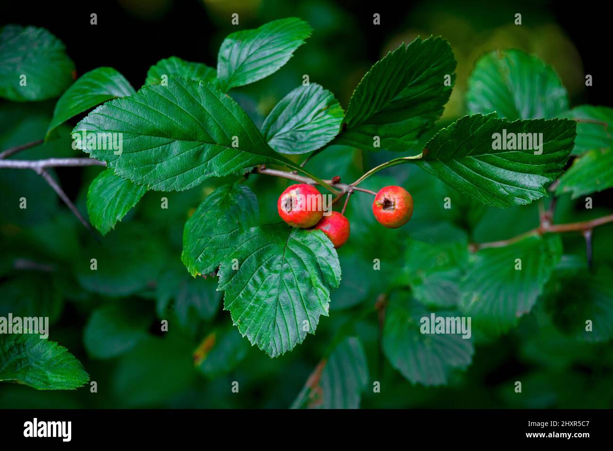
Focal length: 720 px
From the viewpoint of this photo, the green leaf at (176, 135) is 22.2 cm away.
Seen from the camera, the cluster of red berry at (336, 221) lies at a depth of 22.5 cm.
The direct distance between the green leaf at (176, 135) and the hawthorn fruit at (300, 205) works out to 4.4 cm.
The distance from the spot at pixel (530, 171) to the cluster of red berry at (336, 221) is 6.1 cm.
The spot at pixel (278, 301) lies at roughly 22.1 cm from the camera.
